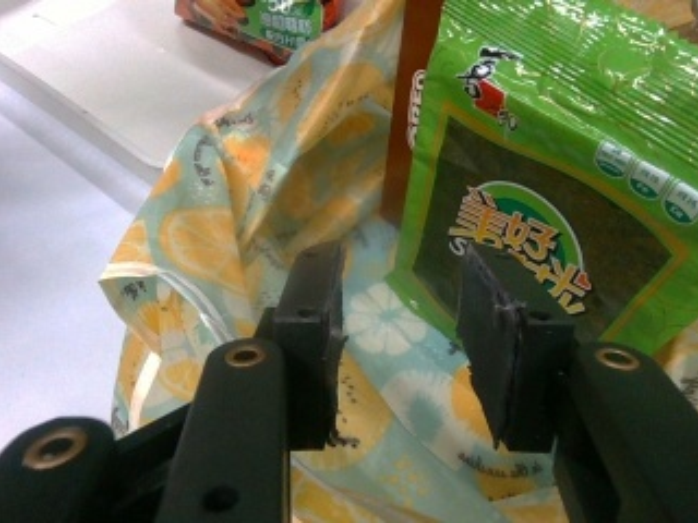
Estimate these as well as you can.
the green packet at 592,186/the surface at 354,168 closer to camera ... the green packet at 592,186
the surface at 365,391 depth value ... 13.4 centimeters
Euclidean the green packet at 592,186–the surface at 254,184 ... 12.6 centimeters
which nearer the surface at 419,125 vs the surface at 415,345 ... the surface at 419,125
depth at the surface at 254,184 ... 19.7 centimeters
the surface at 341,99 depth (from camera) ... 18.5 centimeters
